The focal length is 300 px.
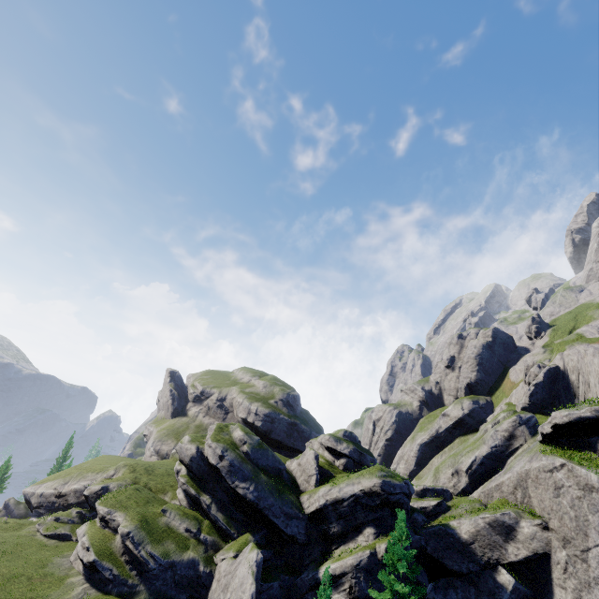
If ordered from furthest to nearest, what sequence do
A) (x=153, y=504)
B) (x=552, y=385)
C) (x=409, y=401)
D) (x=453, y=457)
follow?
(x=409, y=401) > (x=552, y=385) > (x=453, y=457) > (x=153, y=504)

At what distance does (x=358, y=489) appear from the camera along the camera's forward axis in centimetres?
3125

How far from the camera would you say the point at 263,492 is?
32.6 metres

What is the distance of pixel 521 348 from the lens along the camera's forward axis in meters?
77.8

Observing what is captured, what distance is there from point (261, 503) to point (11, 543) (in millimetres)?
25658

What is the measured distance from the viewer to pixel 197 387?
70875mm

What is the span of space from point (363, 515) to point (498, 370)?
60538mm

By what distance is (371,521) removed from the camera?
30.3m

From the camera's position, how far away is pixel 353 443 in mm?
44281

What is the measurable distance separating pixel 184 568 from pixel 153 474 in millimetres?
17266

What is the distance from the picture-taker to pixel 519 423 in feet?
149

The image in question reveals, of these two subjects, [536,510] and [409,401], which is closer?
[536,510]

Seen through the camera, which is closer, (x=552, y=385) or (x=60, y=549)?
(x=60, y=549)

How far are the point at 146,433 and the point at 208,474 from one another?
4002 centimetres

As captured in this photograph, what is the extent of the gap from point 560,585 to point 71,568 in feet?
149

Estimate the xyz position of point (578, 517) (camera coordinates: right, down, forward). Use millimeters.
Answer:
(24749, 19277, 26531)

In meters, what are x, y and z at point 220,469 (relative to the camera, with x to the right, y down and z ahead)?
(-8.97, 19.27, 33.97)

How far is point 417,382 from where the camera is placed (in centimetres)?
7938

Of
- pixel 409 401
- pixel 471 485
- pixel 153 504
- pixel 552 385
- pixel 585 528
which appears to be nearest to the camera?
pixel 585 528

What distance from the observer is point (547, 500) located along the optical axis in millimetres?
29375

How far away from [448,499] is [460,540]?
24.8 feet

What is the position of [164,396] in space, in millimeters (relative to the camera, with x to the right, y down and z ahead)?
(-32004, 22924, 70875)
